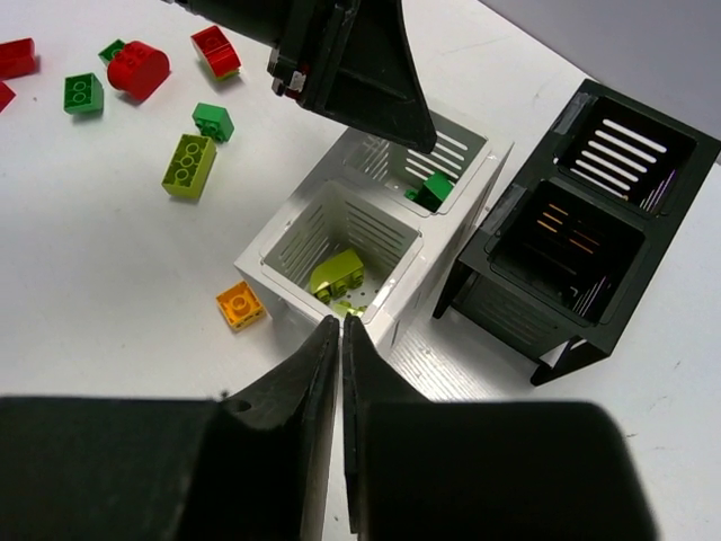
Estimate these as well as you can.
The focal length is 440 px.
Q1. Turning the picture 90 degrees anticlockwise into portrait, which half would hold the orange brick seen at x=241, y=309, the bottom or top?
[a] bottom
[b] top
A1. [a]

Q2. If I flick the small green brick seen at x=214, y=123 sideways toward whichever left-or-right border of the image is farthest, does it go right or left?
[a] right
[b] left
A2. [a]

